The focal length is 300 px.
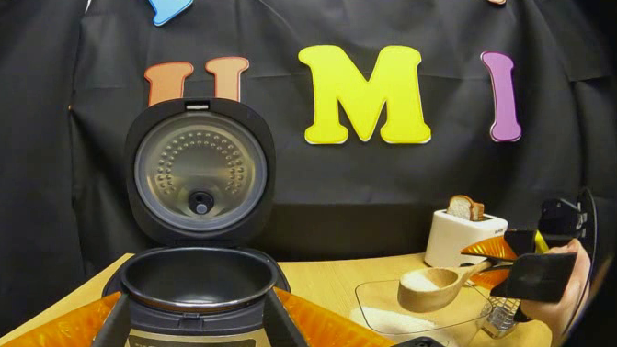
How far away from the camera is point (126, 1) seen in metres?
0.70

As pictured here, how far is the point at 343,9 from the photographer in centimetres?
71.7

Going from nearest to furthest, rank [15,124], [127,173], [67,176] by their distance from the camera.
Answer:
[127,173] → [15,124] → [67,176]

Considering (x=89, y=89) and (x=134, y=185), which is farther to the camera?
(x=89, y=89)

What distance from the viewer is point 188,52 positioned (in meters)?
0.74

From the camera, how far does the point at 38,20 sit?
0.49m

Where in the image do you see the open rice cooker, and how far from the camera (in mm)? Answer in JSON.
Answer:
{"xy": [198, 317], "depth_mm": 228}

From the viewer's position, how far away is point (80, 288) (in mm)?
426

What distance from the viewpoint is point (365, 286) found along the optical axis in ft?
1.99

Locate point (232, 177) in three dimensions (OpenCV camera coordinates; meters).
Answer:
(-0.113, 0.007, 0.423)

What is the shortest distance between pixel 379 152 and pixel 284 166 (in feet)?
0.81

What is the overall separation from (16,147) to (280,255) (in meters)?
0.84

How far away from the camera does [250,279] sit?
0.37 m

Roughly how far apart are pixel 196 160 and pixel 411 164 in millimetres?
551

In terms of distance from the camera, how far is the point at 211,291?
374 mm

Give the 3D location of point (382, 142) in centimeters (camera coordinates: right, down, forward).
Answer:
(19.6, -8.6, 73.3)

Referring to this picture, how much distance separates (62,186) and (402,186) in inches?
38.66

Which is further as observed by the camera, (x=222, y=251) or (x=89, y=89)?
(x=89, y=89)
